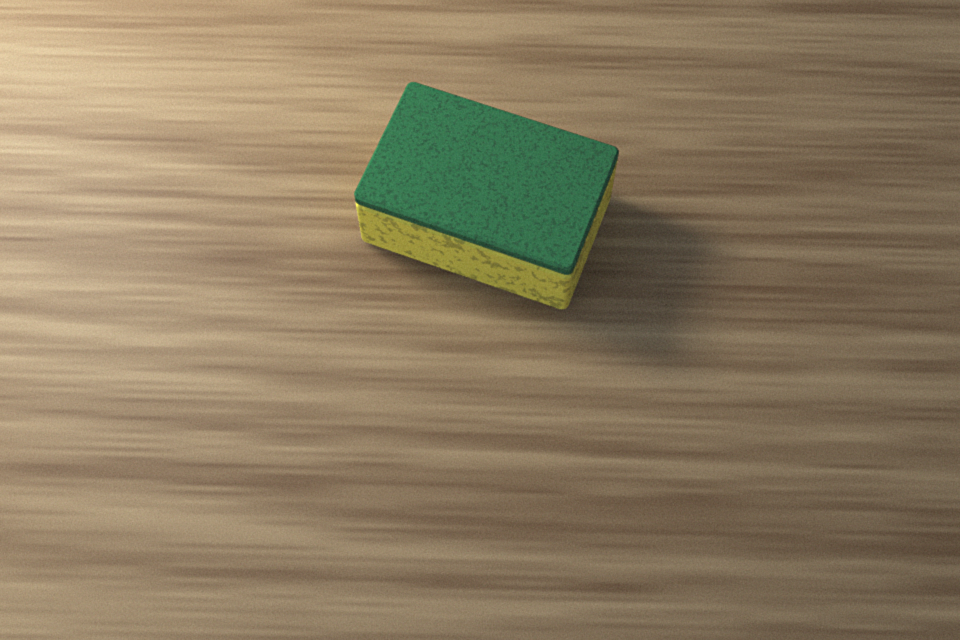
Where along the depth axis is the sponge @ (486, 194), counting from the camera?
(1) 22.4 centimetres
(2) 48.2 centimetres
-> 2
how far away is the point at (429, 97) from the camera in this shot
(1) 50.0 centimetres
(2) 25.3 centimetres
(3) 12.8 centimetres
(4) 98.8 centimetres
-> 1
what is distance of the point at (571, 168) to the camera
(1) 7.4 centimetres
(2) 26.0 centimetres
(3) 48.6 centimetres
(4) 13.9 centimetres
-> 3
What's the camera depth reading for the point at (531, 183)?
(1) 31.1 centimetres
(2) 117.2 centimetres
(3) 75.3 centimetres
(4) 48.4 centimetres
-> 4
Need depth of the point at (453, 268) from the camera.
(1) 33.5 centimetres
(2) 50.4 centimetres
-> 2
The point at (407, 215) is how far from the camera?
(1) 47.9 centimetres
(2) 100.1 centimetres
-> 1
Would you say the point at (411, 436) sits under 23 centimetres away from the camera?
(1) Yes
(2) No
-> 2
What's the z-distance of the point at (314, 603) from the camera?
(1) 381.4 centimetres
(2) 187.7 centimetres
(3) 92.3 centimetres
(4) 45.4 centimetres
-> 4
